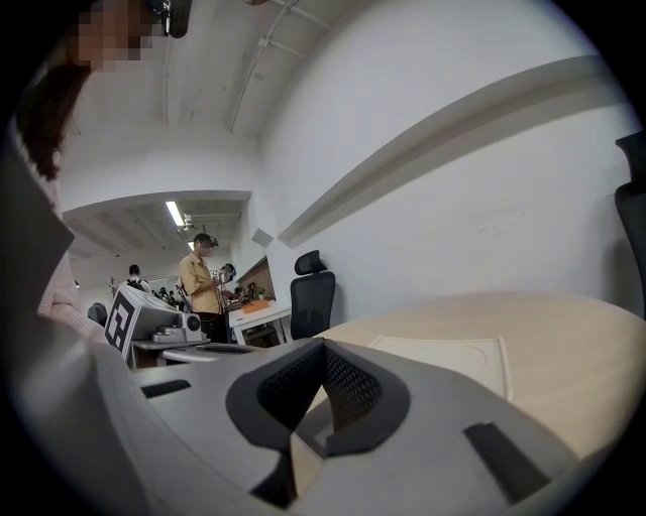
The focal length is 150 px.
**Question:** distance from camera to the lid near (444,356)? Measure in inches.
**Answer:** 7.3

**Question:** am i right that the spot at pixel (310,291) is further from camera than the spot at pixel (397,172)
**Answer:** yep

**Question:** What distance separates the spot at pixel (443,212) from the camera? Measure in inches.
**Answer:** 21.8

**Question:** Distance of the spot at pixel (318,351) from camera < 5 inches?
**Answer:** yep

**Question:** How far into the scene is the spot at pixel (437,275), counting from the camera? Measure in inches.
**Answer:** 24.2

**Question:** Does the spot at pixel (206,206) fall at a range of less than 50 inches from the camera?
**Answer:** nope

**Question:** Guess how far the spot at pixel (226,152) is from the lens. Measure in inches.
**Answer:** 58.9

